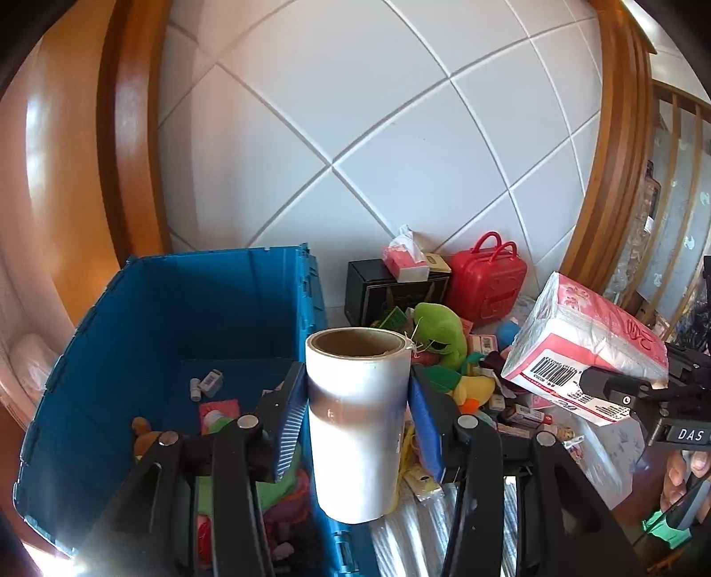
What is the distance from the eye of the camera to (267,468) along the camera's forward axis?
0.206ft

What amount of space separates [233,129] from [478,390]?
2.640 ft

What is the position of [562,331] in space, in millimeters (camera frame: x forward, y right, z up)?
(122, 118, -17)

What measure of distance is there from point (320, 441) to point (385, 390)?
0.125ft

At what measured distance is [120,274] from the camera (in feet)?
1.269

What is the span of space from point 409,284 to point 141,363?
666 millimetres

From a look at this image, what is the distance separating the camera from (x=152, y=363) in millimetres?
465

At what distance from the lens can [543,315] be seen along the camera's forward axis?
14.2 centimetres

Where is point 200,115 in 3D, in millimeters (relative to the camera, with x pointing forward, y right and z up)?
(458, -364, 440)

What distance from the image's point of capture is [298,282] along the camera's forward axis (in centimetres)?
47.2

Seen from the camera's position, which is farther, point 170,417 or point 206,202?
point 206,202

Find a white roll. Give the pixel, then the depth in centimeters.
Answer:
(358, 422), 9.9 centimeters

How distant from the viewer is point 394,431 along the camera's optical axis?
0.349ft

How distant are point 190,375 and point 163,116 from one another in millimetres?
652

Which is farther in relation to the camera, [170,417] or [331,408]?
[170,417]

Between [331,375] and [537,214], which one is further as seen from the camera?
[537,214]

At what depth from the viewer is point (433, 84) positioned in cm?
52.9

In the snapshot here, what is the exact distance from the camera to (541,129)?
0.637 meters
